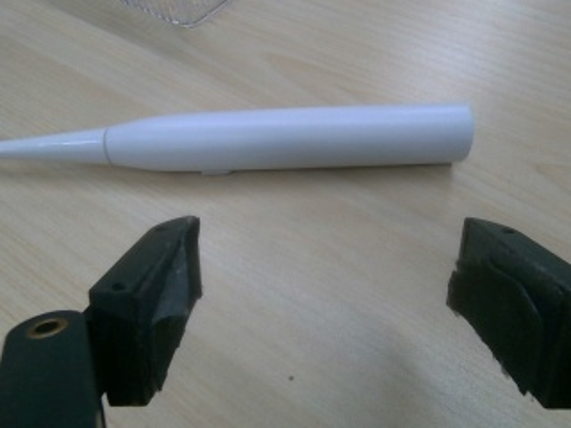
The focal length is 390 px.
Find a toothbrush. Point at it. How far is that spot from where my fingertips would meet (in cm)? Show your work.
Where the fingertips would meet: pixel (322, 243), depth ~ 11.2 cm
Toothbrush: pixel (209, 138), depth ~ 15.9 cm
Ahead = object depth - fingertip depth = 15.9 - 11.2 = 4.7 cm
Right of the fingertips ~ -4.2 cm
Down from the fingertips ~ -4.0 cm
Total distance = sqrt(ahead**2 + right**2 + down**2) = sqrt(4.7**2 + (-4.2)**2 + (-4.0)**2) = 7.5 cm
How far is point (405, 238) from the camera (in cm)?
15.5
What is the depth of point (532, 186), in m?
0.167
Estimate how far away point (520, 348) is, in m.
0.076
